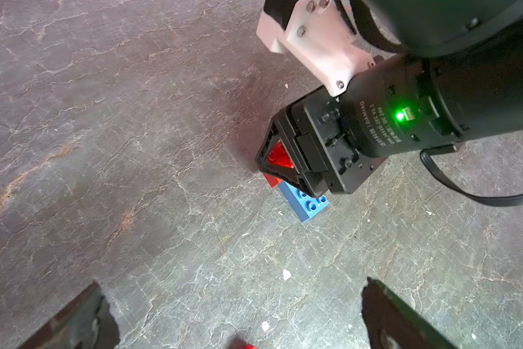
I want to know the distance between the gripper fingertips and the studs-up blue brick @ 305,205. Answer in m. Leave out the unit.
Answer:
0.210
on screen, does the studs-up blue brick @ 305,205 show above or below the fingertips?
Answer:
above
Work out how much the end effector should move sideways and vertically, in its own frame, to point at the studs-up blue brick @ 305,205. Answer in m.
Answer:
right 0.079 and down 0.097
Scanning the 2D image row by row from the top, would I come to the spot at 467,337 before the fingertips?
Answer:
no
